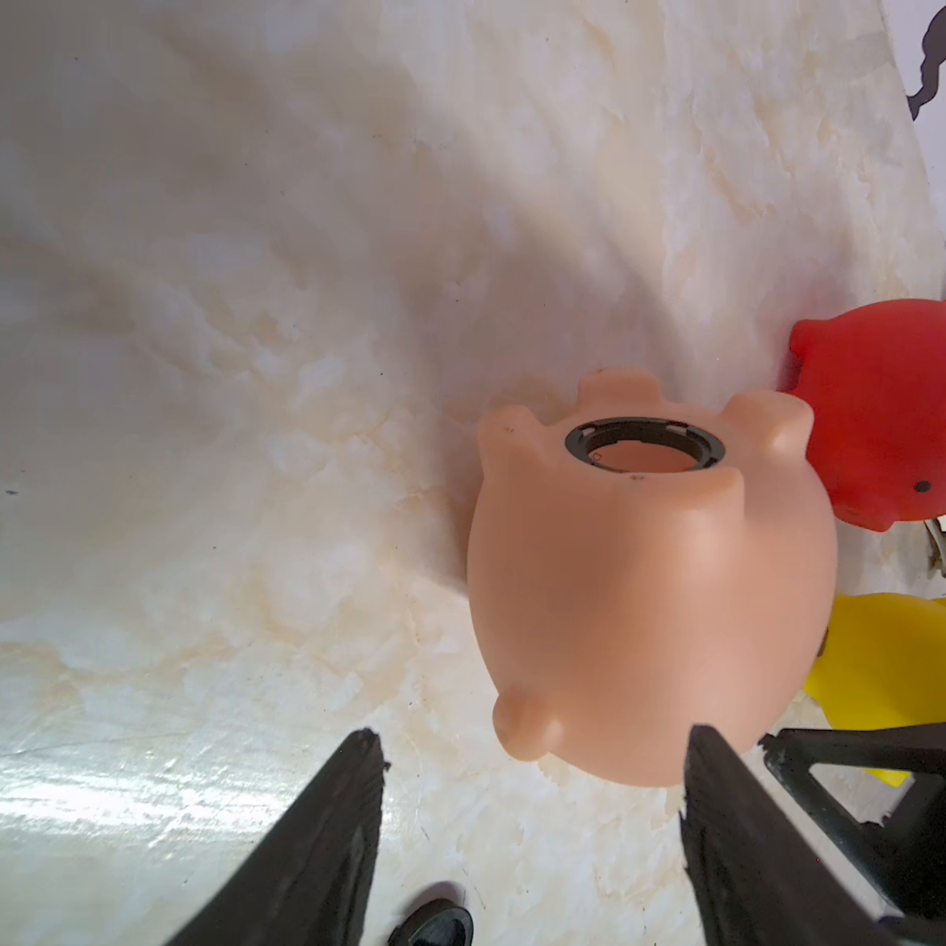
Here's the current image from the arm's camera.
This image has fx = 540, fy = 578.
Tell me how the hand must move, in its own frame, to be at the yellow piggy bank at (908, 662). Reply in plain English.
In the end effector's own frame, reaching the yellow piggy bank at (908, 662) takes a move of 24.4 cm to the right, 17.8 cm down and 19.0 cm forward.
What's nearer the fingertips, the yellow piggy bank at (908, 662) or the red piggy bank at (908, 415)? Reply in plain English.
Weighing the yellow piggy bank at (908, 662) against the red piggy bank at (908, 415), the one closer to the hand is the red piggy bank.
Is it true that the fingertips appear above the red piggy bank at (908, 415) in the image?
No.
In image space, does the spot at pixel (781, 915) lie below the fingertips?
Yes.
